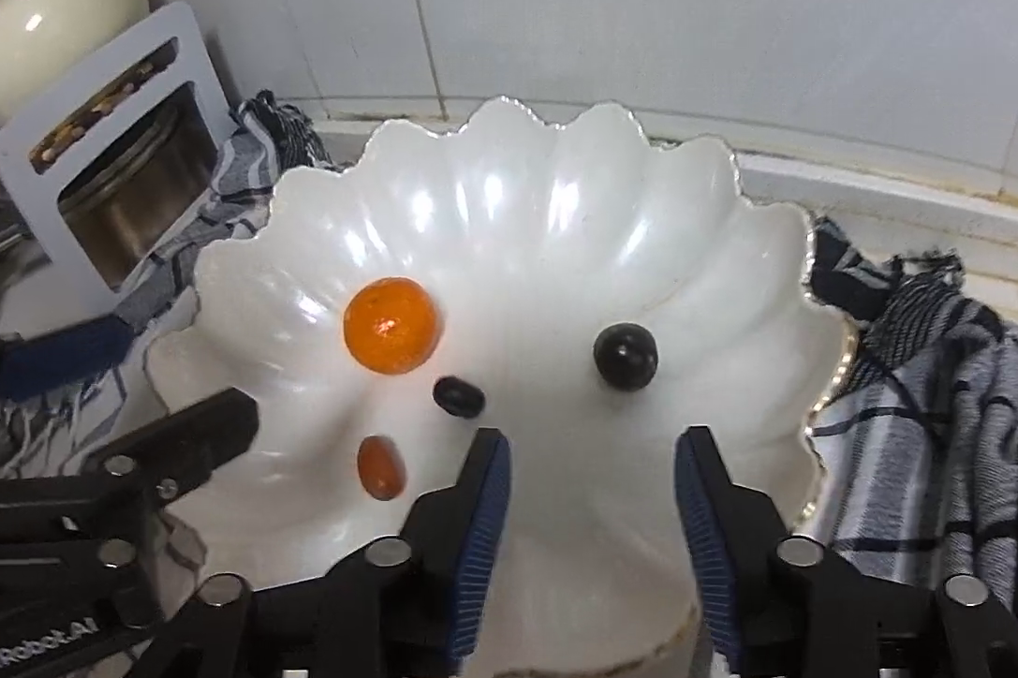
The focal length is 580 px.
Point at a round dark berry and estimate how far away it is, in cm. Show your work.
Pixel: (626, 358)
Edges: (626, 323), (626, 391)
Size in pixels = 391 - 323 = 68 px
Actual size ≈ 2.9 cm
Depth = focal length × actual size / size in pixels = 580 × 2.9 / 68 = 24.7 cm
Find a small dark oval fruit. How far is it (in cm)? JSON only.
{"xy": [459, 395], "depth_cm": 24.1}
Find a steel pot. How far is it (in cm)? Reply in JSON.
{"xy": [125, 169], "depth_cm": 29.2}
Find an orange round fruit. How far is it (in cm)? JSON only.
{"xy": [391, 325], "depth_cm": 24.2}
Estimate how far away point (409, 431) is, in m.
0.237
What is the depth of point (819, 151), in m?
0.292
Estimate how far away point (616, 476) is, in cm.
21.9
